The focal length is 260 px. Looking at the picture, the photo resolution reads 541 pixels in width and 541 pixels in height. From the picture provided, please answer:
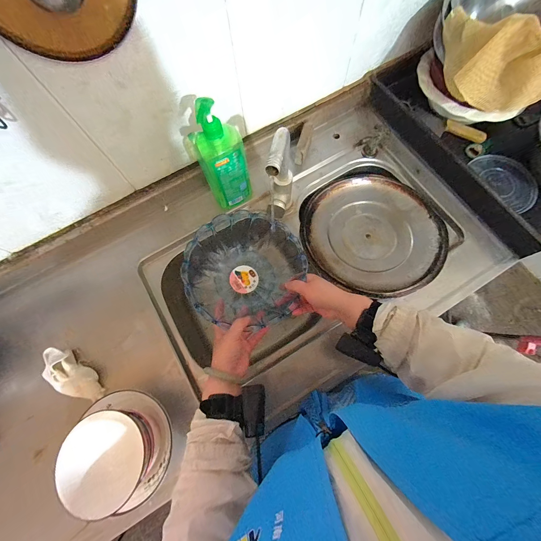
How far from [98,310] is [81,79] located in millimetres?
438

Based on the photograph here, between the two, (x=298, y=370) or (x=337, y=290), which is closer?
(x=337, y=290)

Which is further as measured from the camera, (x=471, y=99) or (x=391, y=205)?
(x=391, y=205)

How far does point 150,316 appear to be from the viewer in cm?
58.1

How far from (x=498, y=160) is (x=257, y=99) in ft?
2.019

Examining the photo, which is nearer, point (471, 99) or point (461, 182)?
point (471, 99)

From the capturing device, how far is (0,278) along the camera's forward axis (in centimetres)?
57.3

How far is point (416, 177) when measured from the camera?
26.00 inches

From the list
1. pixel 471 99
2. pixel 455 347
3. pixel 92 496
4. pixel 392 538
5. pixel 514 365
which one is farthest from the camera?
pixel 471 99

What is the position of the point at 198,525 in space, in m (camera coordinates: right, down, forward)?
(-0.080, 0.281, 0.284)

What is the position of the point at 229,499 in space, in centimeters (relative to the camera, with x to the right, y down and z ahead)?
(-4.9, 27.4, 31.0)

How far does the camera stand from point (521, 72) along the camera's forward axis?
47.4 centimetres

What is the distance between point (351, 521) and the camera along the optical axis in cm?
17.2

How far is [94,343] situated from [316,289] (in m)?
0.490

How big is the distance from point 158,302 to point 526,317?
5.391 feet

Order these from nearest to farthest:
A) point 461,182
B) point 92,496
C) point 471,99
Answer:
point 92,496 → point 471,99 → point 461,182

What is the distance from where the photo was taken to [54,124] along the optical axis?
1.367 ft

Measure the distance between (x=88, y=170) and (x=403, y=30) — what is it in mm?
780

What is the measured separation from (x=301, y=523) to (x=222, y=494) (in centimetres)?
16.6

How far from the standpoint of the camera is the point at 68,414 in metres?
0.546

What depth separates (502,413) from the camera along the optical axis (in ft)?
0.772

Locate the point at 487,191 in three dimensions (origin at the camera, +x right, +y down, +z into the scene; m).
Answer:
(0.478, -0.174, 0.568)

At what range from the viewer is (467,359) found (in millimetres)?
323
